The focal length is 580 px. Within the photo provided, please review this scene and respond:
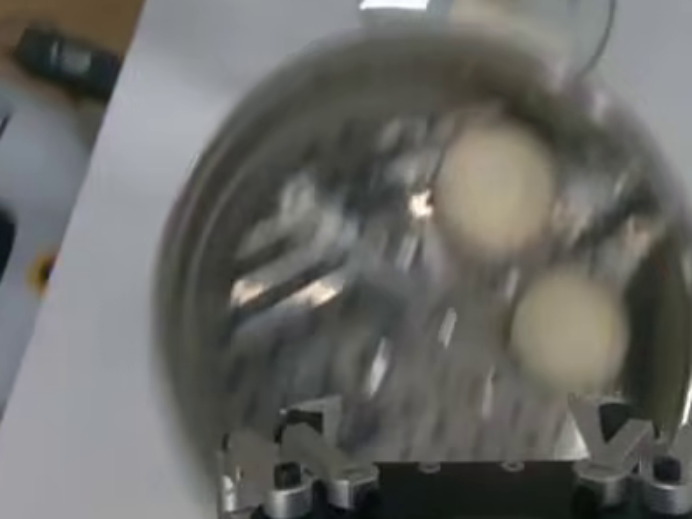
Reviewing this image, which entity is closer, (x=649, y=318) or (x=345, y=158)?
(x=649, y=318)

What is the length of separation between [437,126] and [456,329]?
0.421 ft

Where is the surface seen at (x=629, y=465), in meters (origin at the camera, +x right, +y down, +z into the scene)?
(0.079, 0.058, 0.149)

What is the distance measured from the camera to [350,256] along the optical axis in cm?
36.0

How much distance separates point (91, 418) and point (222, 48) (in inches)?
12.72

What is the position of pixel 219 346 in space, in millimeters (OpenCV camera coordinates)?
(-71, 50, 342)

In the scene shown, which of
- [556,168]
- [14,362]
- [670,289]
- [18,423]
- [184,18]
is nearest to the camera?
[670,289]

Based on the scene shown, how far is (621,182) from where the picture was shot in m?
0.33

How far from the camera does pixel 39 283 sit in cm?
95.2

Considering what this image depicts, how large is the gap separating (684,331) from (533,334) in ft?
0.28

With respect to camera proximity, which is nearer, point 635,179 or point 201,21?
point 635,179

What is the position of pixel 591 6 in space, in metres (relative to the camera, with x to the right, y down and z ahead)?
(0.254, -0.263, 0.569)

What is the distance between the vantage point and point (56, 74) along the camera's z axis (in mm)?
1209

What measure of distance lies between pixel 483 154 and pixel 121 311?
0.31m

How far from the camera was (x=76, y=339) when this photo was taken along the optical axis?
47.0 centimetres

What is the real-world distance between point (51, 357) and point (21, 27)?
1029 millimetres

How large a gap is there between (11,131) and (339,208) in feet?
2.68

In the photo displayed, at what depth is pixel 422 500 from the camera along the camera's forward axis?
0.488 feet

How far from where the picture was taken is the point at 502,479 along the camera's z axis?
15.3cm

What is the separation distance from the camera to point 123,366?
470 millimetres

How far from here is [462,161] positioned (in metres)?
0.35

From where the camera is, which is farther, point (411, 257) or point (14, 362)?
point (14, 362)

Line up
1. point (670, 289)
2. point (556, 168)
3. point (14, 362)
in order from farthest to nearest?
point (14, 362) > point (556, 168) > point (670, 289)
